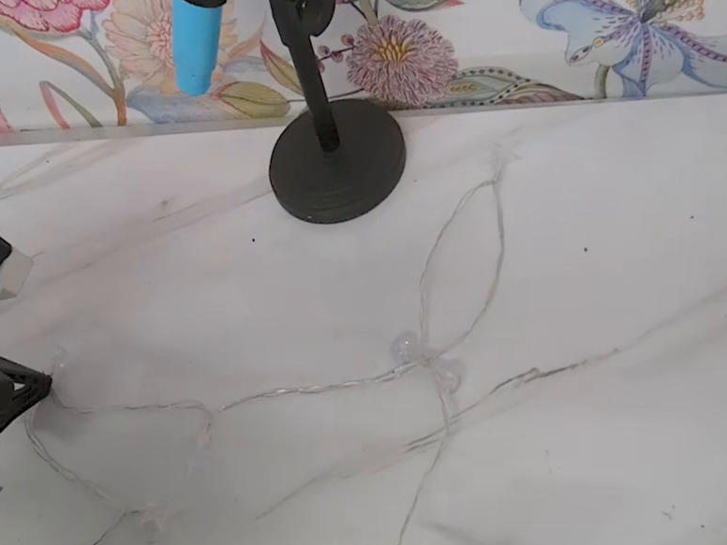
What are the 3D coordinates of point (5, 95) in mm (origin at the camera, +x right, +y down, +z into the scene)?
(-362, -164, 634)

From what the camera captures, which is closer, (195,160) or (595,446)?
(595,446)

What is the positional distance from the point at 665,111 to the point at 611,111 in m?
0.04

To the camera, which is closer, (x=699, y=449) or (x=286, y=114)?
(x=699, y=449)

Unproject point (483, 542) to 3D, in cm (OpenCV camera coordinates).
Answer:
(6.8, 14.4, 34.8)

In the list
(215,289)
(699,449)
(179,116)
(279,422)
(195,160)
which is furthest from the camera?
(179,116)

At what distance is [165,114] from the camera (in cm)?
61.4

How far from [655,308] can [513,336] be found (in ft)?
0.29

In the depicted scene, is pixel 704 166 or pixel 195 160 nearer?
pixel 704 166

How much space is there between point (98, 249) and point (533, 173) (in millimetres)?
359

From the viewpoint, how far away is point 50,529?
1.331 ft

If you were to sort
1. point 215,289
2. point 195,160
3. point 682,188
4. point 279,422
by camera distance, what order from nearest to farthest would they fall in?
point 279,422 → point 682,188 → point 215,289 → point 195,160

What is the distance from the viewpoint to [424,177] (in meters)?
0.50

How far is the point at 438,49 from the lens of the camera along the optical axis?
1.673ft

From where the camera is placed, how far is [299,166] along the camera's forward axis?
0.51 meters

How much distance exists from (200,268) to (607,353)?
30.3 cm

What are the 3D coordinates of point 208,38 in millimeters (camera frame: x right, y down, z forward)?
(-103, -140, 424)

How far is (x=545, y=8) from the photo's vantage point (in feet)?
1.55

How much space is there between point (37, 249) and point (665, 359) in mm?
502

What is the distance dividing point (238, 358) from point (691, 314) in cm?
29.9

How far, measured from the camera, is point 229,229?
1.674 ft

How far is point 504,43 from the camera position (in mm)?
499

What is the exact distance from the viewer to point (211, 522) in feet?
1.26
